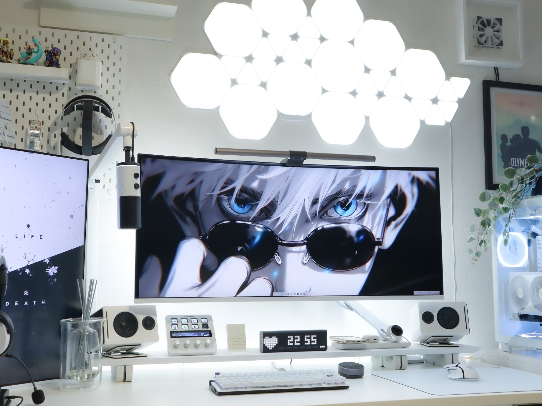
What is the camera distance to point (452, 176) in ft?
7.04

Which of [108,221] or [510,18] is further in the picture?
[510,18]

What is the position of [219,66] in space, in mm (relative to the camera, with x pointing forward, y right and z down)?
(1936, -196, -519)

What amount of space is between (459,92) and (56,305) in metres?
1.78

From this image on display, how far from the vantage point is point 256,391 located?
1331 millimetres

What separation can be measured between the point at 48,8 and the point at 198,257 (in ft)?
3.35

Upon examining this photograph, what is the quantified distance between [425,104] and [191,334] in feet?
4.40

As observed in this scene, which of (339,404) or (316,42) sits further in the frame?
(316,42)

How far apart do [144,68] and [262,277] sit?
882mm

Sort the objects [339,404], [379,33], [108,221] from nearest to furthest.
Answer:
[339,404] < [108,221] < [379,33]

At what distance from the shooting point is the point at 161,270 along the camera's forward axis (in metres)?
1.60

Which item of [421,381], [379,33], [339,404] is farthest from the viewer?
[379,33]

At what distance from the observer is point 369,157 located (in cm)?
188

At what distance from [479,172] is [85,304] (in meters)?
1.66

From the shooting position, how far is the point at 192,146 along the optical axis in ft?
6.23

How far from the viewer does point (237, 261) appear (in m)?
1.67

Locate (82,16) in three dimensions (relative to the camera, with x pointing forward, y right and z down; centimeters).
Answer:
(181, -67, -66)

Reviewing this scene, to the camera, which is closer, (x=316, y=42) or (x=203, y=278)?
(x=203, y=278)

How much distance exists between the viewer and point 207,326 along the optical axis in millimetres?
1612

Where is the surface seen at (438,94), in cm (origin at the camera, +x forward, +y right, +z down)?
(216, 71, -46)

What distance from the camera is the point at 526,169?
1.89 metres

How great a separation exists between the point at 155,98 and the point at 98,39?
28 cm

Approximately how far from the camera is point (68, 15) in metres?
1.80
